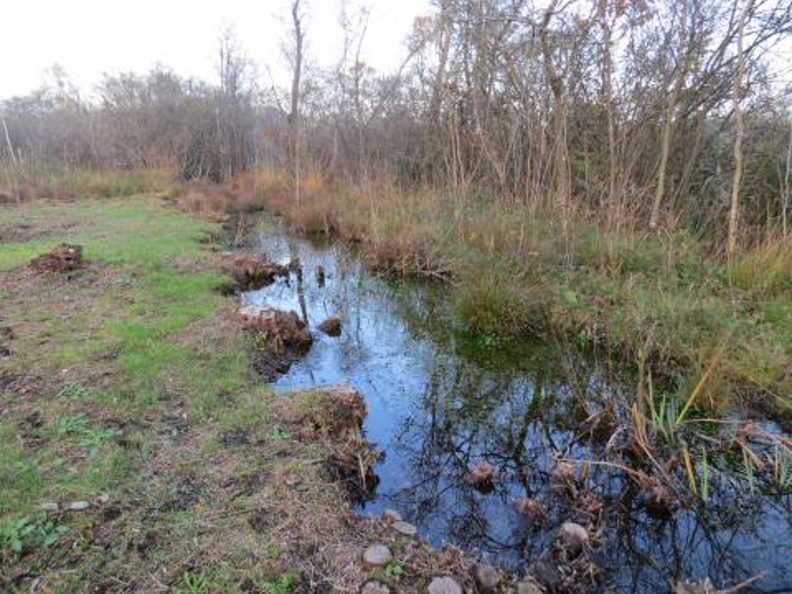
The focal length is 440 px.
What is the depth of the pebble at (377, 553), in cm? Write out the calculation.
Opposite edges: (362, 555), (392, 555)
Actual size ~ 13.0 cm
Size in the image = 392 - 362 = 30 px
Depth = focal length * actual size / size in the image = 440 * 13.0 / 30 = 190.7 cm
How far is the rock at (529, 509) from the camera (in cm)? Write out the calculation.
Opposite edges: (516, 499), (543, 516)
Actual size ~ 17.1 cm
Size in the image = sqrt((543 - 516)**2 + (516 - 499)**2) = 32 px
Depth = focal length * actual size / size in the image = 440 * 17.1 / 32 = 235.1 cm
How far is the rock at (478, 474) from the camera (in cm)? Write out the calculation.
Opposite edges: (482, 460), (482, 492)
Actual size ~ 19.0 cm
Size in the image = 492 - 460 = 32 px
Depth = focal length * actual size / size in the image = 440 * 19.0 / 32 = 261.2 cm
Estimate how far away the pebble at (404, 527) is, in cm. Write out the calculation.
Opposite edges: (392, 523), (417, 533)
Actual size ~ 12.6 cm
Size in the image = sqrt((417 - 392)**2 + (533 - 523)**2) = 27 px
Depth = focal length * actual size / size in the image = 440 * 12.6 / 27 = 205.3 cm
